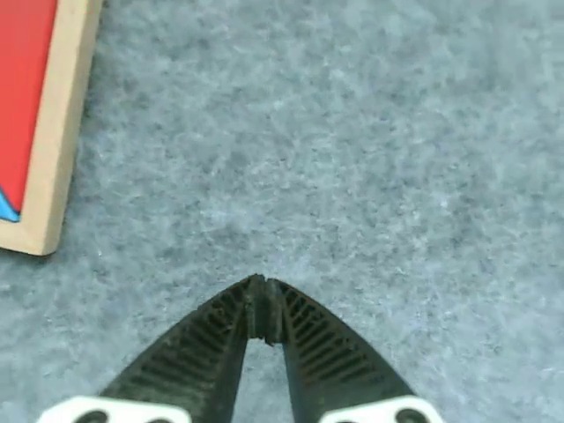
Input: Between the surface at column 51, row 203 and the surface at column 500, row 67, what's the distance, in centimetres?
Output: 15 centimetres
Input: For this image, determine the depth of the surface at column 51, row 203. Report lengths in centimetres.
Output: 13 centimetres
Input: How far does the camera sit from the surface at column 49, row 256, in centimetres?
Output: 14 centimetres
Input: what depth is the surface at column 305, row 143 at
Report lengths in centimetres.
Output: 14 centimetres
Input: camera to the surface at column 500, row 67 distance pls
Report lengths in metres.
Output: 0.13 metres
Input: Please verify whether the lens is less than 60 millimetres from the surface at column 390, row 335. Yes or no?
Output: no
